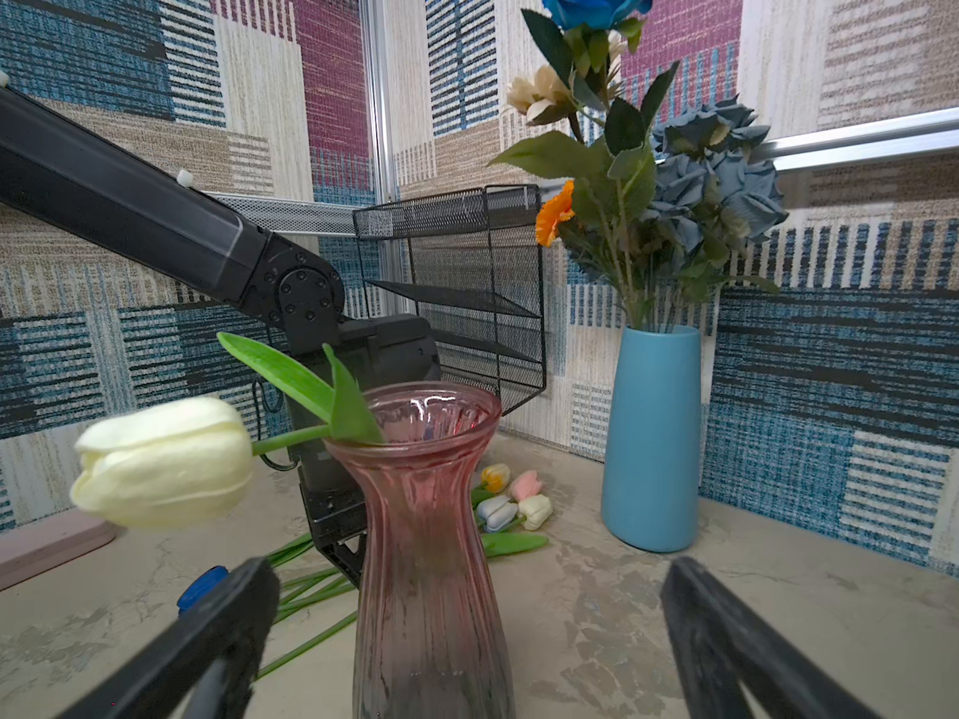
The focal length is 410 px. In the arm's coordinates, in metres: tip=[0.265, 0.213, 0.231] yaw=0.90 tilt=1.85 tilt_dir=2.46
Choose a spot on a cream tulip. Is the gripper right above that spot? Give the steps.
Cream tulip: pixel (166, 460)
Spot straight below the gripper: below the picture
Gap right in the picture ~ -0.083 m
Gap up in the picture ~ 0.022 m
Picture right, in the arm's axes = (cos(yaw), sin(yaw)) = (cos(0.90), sin(0.90)) = (0.622, 0.783)
Picture up, in the arm's axes = (-sin(yaw), cos(yaw)) = (-0.783, 0.622)
Move = gap right * picture right + gap up * picture up = -0.083 * (0.622, 0.783) + 0.022 * (-0.783, 0.622) = (-0.069, -0.051) m
Target = tip + move = (0.265, 0.213) + (-0.069, -0.051) = (0.196, 0.162) m
Distance to move = sqrt((-0.069)**2 + (-0.051)**2) = 0.086 m
Lined up (within 0.02 m)? 0.086 >= 0.02, so no
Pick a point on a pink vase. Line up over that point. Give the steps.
Pink vase: pixel (434, 670)
Spot straight below the gripper: below the picture
Gap right in the picture ~ -0.020 m
Gap up in the picture ~ 0.096 m
Picture right, in the arm's axes = (cos(yaw), sin(yaw)) = (cos(0.90), sin(0.90)) = (0.622, 0.783)
Picture up, in the arm's axes = (-sin(yaw), cos(yaw)) = (-0.783, 0.622)
Move = gap right * picture right + gap up * picture up = -0.020 * (0.622, 0.783) + 0.096 * (-0.783, 0.622) = (-0.088, 0.044) m
Target = tip + move = (0.265, 0.213) + (-0.088, 0.044) = (0.177, 0.257) m
Distance to move = sqrt((-0.088)**2 + 0.044**2) = 0.098 m
Lined up to begin with (within 0.02 m)? 0.098 >= 0.02, so no
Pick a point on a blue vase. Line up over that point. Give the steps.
Blue vase: pixel (650, 503)
Spot straight below the gripper: below the picture
Gap right in the picture ~ 0.183 m
Gap up in the picture ~ 0.292 m
Picture right, in the arm's axes = (cos(yaw), sin(yaw)) = (cos(0.90), sin(0.90)) = (0.622, 0.783)
Picture up, in the arm's axes = (-sin(yaw), cos(yaw)) = (-0.783, 0.622)
Move = gap right * picture right + gap up * picture up = 0.183 * (0.622, 0.783) + 0.292 * (-0.783, 0.622) = (-0.115, 0.325) m
Target = tip + move = (0.265, 0.213) + (-0.115, 0.325) = (0.150, 0.538) m
Distance to move = sqrt((-0.115)**2 + 0.325**2) = 0.345 m
Lined up to begin with (within 0.02 m)? 0.345 >= 0.02, so no
